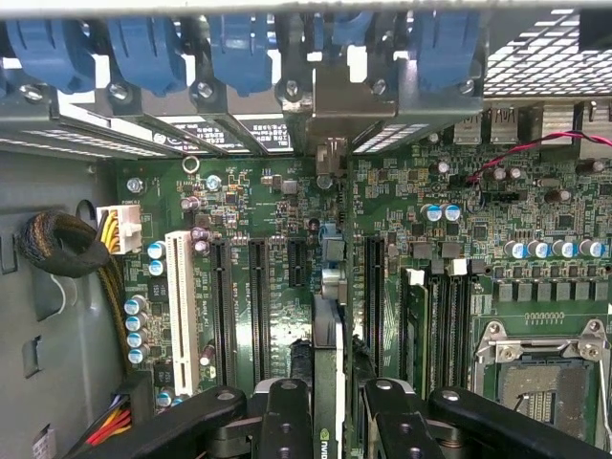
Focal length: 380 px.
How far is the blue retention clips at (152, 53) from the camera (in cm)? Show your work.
True span ~ 1.2 cm
Edges: (116, 62), (177, 48)
Apparent span = sqrt((177 - 116)**2 + (62 - 48)**2) = 63 px
Distance from the camera = focal length * true span / apparent span = 380 * 1.2 / 63 = 7.2 cm
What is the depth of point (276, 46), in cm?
8.5
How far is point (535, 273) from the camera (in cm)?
20.2
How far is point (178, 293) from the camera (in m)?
0.194
